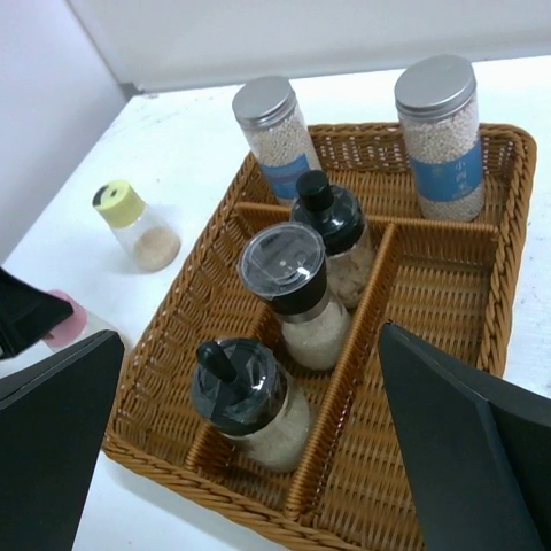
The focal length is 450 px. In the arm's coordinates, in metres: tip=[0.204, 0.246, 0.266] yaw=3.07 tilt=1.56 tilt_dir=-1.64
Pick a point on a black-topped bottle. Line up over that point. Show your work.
Black-topped bottle: pixel (245, 393)
Going straight down, the gripper lands at: (374, 502)
Gap right in the picture: about -0.055 m
Gap up in the picture: about 0.046 m
Picture right, in the arm's axes = (cos(yaw), sin(yaw)) = (cos(3.07), sin(3.07)) = (-0.997, 0.072)
Picture up, in the arm's axes = (-sin(yaw), cos(yaw)) = (-0.072, -0.997)
Move = gap right * picture right + gap up * picture up = -0.055 * (-0.997, 0.072) + 0.046 * (-0.072, -0.997) = (0.052, -0.050) m
Target = tip + move = (0.204, 0.246) + (0.052, -0.050) = (0.256, 0.196) m
Length of the move = sqrt(0.052^2 + (-0.050)^2) = 0.072 m
Lined up already (within 0.02 m)? 0.072 >= 0.02, so no
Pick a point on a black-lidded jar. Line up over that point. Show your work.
Black-lidded jar: pixel (282, 258)
Going straight down, the gripper lands at: (374, 502)
Gap right in the picture: about -0.019 m
Gap up in the picture: about 0.130 m
Picture right, in the arm's axes = (cos(yaw), sin(yaw)) = (cos(3.07), sin(3.07)) = (-0.997, 0.072)
Picture up, in the arm's axes = (-sin(yaw), cos(yaw)) = (-0.072, -0.997)
Move = gap right * picture right + gap up * picture up = -0.019 * (-0.997, 0.072) + 0.130 * (-0.072, -0.997) = (0.010, -0.131) m
Target = tip + move = (0.204, 0.246) + (0.010, -0.131) = (0.214, 0.115) m
Length of the move = sqrt(0.010^2 + (-0.131)^2) = 0.131 m
Lined up already (within 0.02 m)? 0.131 >= 0.02, so no
